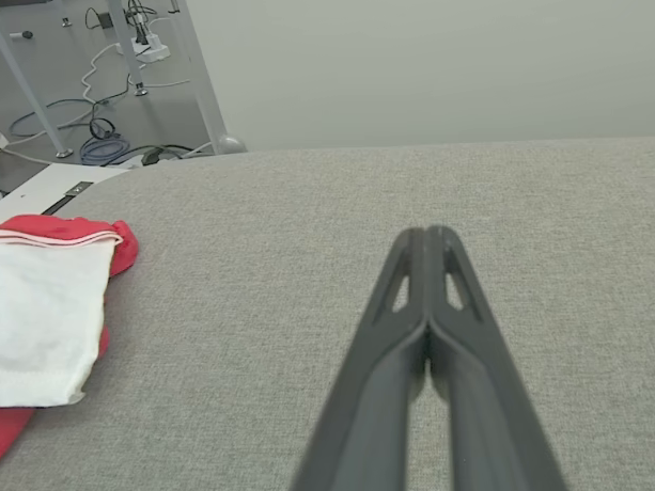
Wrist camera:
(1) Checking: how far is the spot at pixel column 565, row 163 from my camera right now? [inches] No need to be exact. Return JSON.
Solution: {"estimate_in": 16}
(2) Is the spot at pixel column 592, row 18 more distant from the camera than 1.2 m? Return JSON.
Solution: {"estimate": false}
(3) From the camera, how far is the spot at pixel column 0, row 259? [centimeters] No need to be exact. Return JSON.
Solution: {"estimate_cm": 31}
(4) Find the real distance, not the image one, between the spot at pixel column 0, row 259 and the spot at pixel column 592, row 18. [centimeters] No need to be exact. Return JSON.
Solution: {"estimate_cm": 61}
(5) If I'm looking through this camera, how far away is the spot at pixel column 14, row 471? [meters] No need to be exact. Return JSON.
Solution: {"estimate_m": 0.28}
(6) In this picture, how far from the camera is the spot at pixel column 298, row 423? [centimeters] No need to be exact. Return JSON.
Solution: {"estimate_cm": 26}
